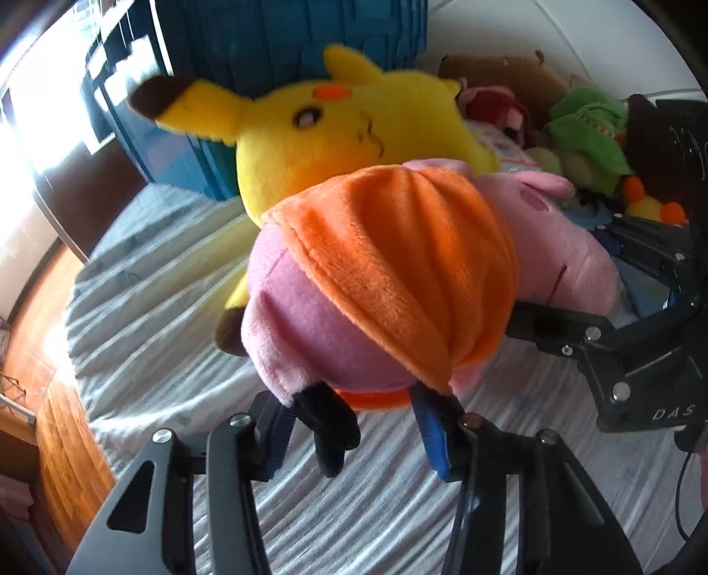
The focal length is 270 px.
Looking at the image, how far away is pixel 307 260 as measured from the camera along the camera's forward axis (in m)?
0.077

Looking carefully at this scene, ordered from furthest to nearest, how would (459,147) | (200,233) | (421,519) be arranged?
1. (200,233)
2. (459,147)
3. (421,519)

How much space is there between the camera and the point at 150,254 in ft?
0.817

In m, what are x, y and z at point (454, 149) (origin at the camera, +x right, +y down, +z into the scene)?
(0.077, -0.115, 0.177)

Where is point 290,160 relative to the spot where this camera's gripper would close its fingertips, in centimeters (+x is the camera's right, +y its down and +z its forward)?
(-3.6, -11.5, 1.0)

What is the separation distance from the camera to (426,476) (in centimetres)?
13.2

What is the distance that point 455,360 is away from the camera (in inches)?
3.45

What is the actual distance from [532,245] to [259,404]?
0.412 ft

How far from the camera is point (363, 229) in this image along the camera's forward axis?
78 millimetres

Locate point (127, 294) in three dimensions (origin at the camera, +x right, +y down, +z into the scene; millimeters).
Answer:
(-246, -5, 220)

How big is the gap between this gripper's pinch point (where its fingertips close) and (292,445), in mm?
69

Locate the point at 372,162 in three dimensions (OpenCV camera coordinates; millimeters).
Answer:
(11, -80, 146)

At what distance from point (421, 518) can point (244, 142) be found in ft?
0.843

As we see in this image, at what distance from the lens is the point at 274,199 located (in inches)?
6.02

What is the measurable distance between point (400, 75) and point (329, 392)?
0.244 m

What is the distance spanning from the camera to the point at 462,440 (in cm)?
7.1

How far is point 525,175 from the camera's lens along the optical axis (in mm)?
109

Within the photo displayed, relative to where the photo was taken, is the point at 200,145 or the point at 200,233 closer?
the point at 200,145

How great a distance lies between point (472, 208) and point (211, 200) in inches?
12.32

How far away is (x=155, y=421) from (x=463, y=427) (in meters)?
0.209

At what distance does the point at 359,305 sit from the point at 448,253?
0.032 m

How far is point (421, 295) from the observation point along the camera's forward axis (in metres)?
0.078

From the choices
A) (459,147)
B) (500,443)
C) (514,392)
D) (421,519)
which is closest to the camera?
(500,443)

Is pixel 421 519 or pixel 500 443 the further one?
pixel 421 519

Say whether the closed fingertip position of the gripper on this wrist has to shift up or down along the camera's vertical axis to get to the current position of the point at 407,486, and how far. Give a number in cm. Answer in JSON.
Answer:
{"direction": "down", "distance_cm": 7.5}

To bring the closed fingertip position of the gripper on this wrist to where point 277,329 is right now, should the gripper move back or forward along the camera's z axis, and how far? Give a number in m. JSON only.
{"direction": "back", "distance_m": 0.046}

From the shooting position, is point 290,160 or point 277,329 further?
point 290,160
